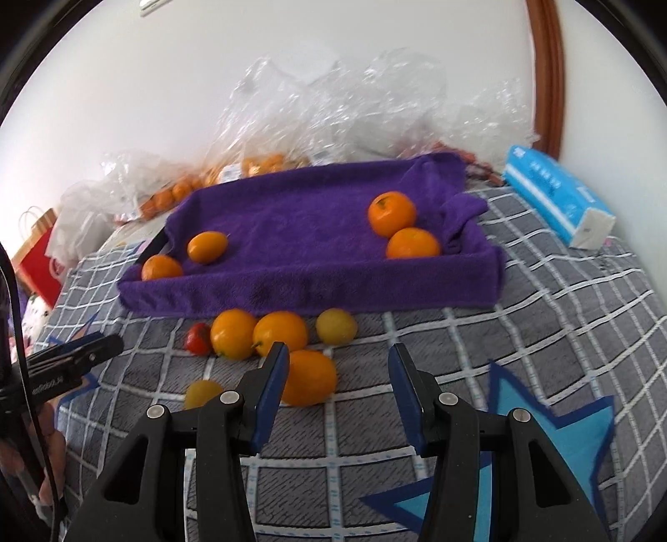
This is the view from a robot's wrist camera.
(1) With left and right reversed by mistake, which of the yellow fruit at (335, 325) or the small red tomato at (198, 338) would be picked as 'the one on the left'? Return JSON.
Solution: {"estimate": "the yellow fruit"}
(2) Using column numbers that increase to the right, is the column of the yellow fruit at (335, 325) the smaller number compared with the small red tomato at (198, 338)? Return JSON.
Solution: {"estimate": "no"}
